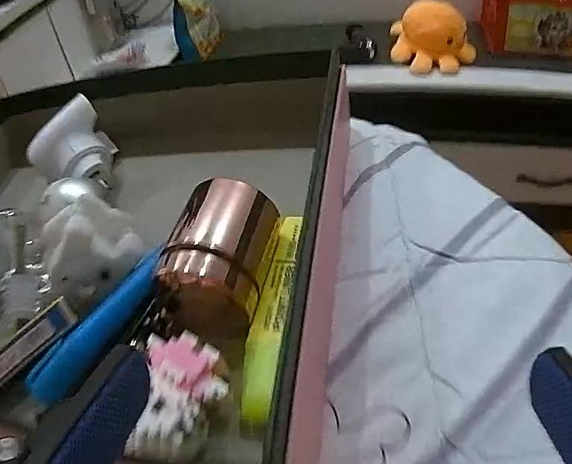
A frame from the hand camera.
Q: Compared with the orange plush at pixel (432, 37), is the blue case at pixel (99, 329) closer to the camera? Answer yes or no.
A: Yes.
Q: Does the spot at pixel (568, 170) appear closer to the camera than the rose-gold can at pixel (218, 247) in this picture? Answer yes or no.
A: No.
Q: distance from the yellow highlighter at pixel (272, 308) to the blue case at pixel (99, 329) in inches? Roughly is fine. Reply in plain English.
A: Somewhere around 3 inches.
Q: Could you check which is nearer to the camera, the spot at pixel (283, 181) or the spot at pixel (473, 281)? Reply in plain English.
A: The spot at pixel (473, 281), I think.
Q: How far does the camera sit from the yellow highlighter at pixel (272, 308) in inches? Roughly is fine. Reply in plain English.
A: It's roughly 7 inches from the lens.
Q: In this picture, how far from the camera is the spot at pixel (534, 162) in inches? Roughly is fine. Reply in plain English.
A: Looks like 37 inches.
